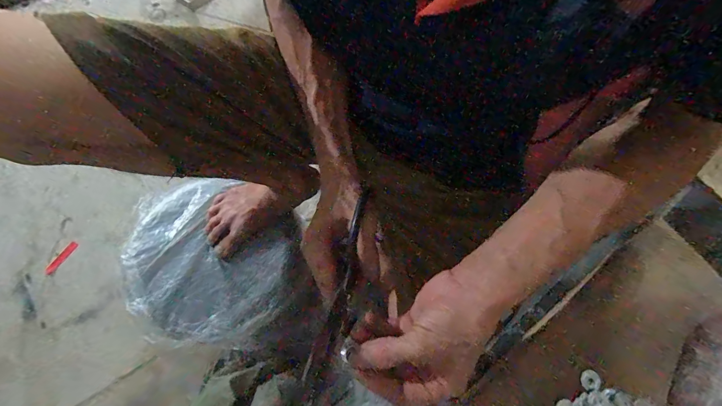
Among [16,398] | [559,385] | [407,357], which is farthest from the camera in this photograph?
[16,398]

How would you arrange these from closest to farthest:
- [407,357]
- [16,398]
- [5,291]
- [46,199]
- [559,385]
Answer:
[407,357], [559,385], [16,398], [5,291], [46,199]

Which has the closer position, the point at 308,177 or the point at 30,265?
the point at 308,177

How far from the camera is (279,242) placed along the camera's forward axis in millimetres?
590

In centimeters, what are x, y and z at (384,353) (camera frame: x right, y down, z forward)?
(1.9, 12.1, 26.4)

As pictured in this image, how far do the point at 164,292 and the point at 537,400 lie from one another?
0.559 meters

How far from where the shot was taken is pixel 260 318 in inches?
22.34

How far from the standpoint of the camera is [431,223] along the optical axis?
379mm

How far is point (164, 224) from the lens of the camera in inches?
23.35

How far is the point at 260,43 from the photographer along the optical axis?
388mm

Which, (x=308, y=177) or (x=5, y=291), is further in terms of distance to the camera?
(x=5, y=291)

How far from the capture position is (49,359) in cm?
82.6

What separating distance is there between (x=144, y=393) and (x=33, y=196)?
0.736 meters

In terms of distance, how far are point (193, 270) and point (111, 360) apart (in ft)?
1.770

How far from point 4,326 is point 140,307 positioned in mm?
663

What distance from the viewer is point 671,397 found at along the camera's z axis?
0.326 m

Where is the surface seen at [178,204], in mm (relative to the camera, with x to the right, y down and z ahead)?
(-335, 3, 605)

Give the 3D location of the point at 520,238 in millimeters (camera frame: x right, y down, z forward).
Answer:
(137, 30, 283)

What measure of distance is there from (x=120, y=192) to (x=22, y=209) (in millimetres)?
307

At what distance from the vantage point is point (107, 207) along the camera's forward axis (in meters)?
1.050

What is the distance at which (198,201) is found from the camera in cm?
60.8

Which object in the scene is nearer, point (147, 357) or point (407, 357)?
point (407, 357)

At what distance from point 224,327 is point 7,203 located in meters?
1.042
